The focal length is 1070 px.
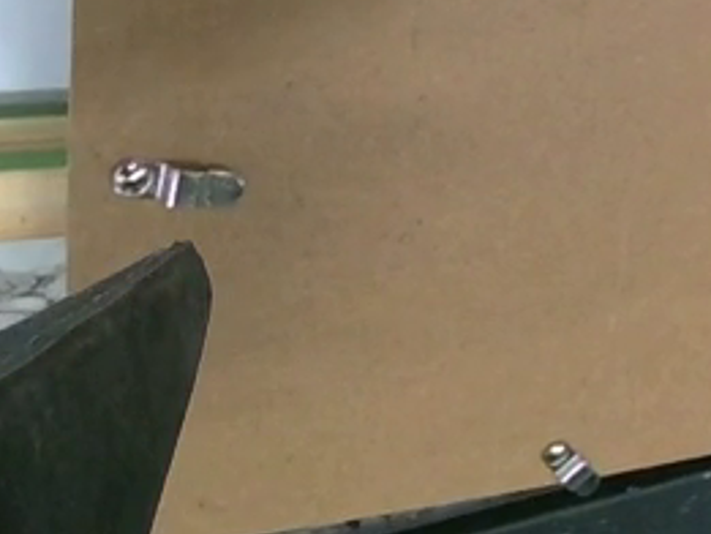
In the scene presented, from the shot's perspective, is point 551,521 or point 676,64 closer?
point 676,64

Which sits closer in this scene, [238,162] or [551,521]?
[238,162]

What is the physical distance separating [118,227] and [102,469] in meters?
0.108

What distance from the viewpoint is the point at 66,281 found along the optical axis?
0.250m

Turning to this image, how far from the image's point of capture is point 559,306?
0.879 ft

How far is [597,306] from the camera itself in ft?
0.889

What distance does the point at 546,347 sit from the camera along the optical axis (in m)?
0.273

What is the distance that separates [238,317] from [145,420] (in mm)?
111

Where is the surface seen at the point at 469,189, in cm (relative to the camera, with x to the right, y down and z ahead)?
(2.6, -1.8, 24.4)

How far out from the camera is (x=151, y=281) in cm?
13.6

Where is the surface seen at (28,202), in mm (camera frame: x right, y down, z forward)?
(-61, -13, 217)

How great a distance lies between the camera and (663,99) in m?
0.244

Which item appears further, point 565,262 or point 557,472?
point 557,472

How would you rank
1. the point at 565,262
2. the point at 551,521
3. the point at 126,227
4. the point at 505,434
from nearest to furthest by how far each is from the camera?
the point at 126,227
the point at 565,262
the point at 505,434
the point at 551,521

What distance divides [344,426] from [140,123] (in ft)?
0.304

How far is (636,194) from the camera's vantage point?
0.256 m

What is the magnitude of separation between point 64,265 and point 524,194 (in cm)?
10.2

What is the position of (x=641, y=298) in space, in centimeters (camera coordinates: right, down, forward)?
(7.4, 0.9, 27.3)

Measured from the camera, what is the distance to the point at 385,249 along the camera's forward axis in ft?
0.808

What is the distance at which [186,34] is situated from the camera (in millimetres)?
211

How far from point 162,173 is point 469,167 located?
0.217 ft

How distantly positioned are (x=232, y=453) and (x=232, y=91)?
0.090 metres

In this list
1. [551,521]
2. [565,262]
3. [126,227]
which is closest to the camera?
[126,227]
